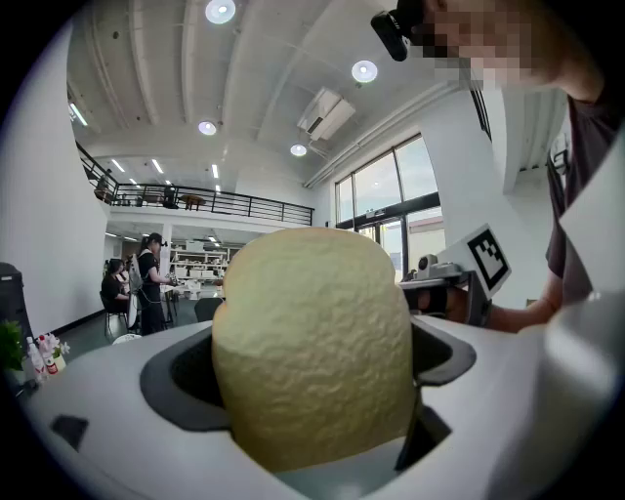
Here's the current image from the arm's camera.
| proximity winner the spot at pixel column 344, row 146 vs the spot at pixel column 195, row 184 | spot at pixel column 344, row 146 |
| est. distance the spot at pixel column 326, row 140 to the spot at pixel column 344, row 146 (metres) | 0.9 |
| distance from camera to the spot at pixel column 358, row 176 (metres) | 4.5 |
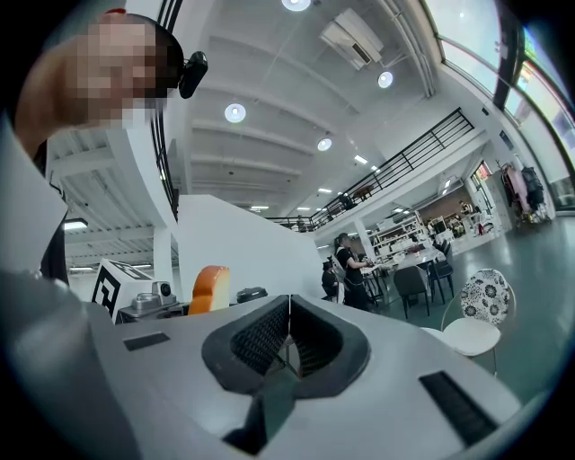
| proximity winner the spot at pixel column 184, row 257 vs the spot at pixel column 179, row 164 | spot at pixel column 184, row 257 |
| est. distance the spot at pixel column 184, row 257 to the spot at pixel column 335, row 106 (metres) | 6.6 |
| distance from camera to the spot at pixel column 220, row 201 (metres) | 3.4 |
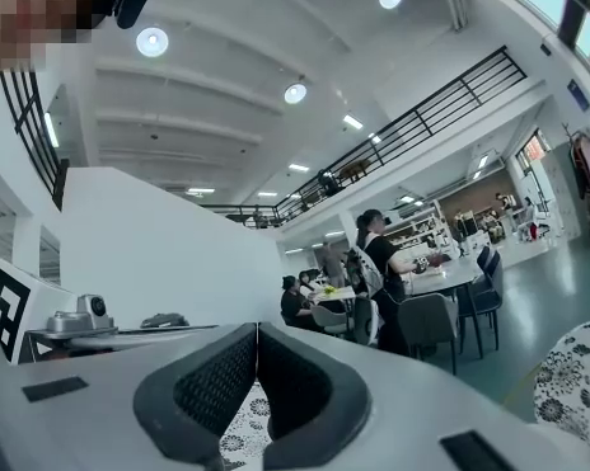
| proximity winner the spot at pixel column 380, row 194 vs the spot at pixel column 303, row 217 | spot at pixel column 380, row 194 |
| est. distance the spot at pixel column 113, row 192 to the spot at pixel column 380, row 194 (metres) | 5.5 |
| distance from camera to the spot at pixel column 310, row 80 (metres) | 4.6 |
